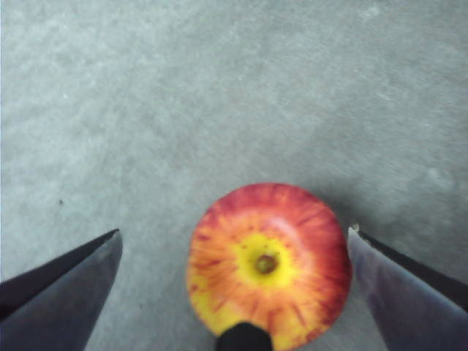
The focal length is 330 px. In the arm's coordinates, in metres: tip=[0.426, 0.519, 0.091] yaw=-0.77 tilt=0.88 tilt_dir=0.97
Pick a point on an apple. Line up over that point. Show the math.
Apple: at (268, 263)
Spot straight below the gripper: (239, 238)
Offset right in the picture ~ 0.010 m
Offset up in the picture ~ -0.011 m
Picture right, in the arm's axes = (cos(yaw), sin(yaw)) = (cos(-0.77), sin(-0.77)) = (0.718, -0.696)
Picture up, in the arm's axes = (-sin(yaw), cos(yaw)) = (0.696, 0.718)
Move = offset right * picture right + offset up * picture up = 0.010 * (0.718, -0.696) + (-0.011) * (0.696, 0.718) = (0.000, -0.015) m
New position = tip + move = (0.426, 0.519) + (0.000, -0.015) = (0.426, 0.504) m
Distance to move = sqrt(0.000**2 + (-0.015)**2) = 0.015 m
Lined up before moving (within 0.02 m)? 0.015 < 0.02, so yes
